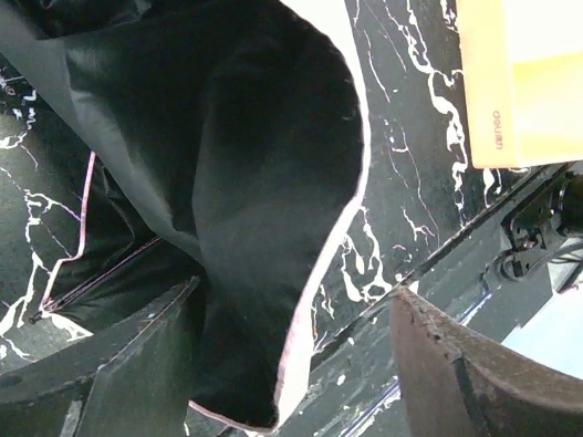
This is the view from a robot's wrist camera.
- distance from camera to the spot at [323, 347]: 33.6 centimetres
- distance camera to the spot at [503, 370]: 7.6 centimetres
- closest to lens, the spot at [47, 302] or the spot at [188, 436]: The spot at [47, 302]
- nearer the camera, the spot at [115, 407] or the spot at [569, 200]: The spot at [115, 407]
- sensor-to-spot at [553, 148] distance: 39.0 centimetres
